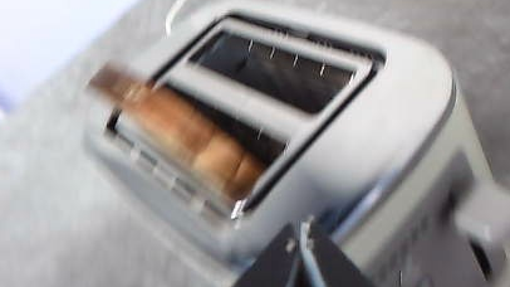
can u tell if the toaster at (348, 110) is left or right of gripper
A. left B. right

B

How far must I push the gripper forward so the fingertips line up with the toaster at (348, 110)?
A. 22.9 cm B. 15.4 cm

B

